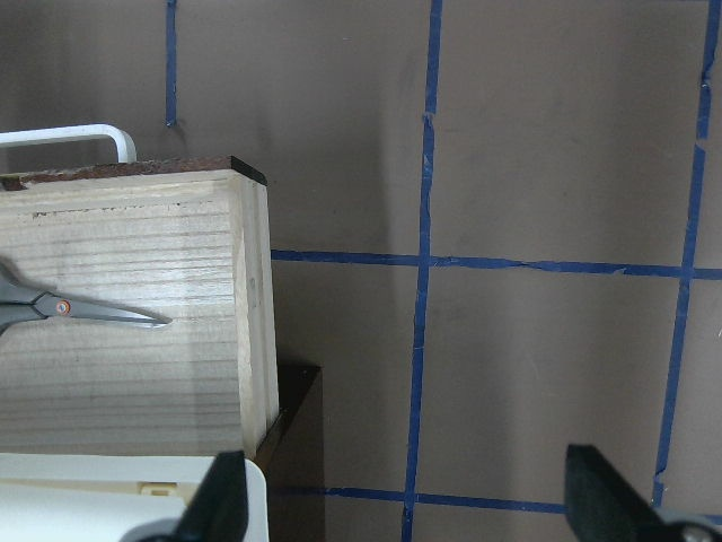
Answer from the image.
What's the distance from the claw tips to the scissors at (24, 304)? 367 mm.
